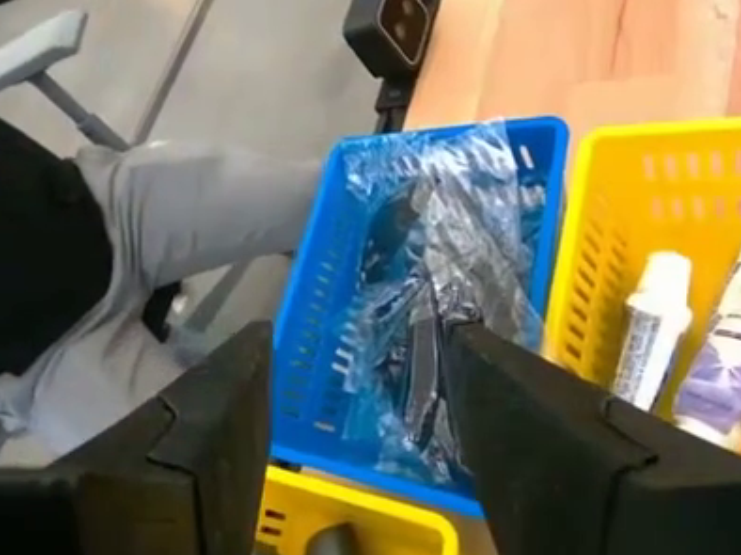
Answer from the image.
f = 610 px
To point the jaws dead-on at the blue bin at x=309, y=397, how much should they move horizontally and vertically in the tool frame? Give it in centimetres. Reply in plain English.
The alignment correction needed for the blue bin at x=309, y=397 in the end effector's frame is 0.5 centimetres left and 10.9 centimetres down.
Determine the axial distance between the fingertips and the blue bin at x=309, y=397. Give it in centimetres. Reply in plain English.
Along the gripper's pointing direction, the blue bin at x=309, y=397 lies ahead of the fingertips by 14.0 centimetres.
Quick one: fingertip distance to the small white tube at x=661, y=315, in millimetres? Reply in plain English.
The small white tube at x=661, y=315 lies roughly 163 millimetres from the fingertips.
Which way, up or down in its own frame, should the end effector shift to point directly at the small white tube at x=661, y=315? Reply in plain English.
For pointing at the small white tube at x=661, y=315, the required vertical shift in the gripper's own frame is down.
